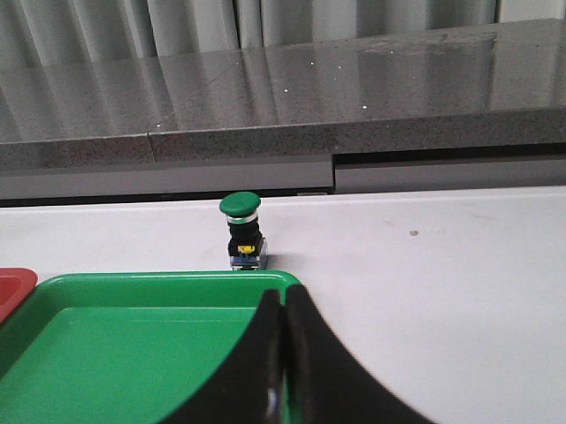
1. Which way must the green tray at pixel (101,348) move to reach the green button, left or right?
Right
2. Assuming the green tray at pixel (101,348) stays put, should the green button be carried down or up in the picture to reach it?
Down
